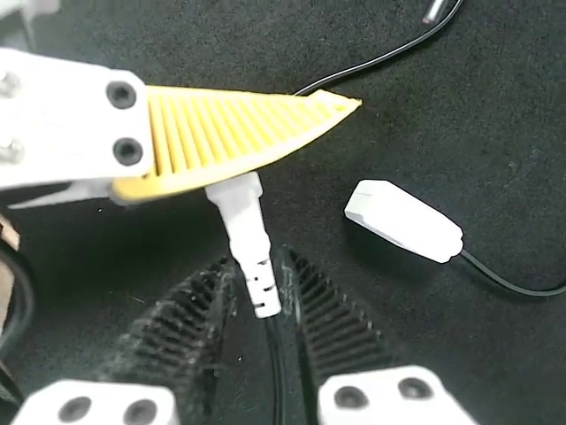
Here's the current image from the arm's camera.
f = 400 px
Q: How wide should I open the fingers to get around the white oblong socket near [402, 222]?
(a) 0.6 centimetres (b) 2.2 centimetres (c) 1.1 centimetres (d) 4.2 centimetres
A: b
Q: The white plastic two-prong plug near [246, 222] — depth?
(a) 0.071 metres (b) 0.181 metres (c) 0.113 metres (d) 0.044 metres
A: c
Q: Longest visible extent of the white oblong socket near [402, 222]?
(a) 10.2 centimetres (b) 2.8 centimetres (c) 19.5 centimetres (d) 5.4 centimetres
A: d
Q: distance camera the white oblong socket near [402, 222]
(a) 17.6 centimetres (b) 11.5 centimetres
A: a
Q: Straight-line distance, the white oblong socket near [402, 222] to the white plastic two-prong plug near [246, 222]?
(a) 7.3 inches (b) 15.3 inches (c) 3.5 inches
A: c
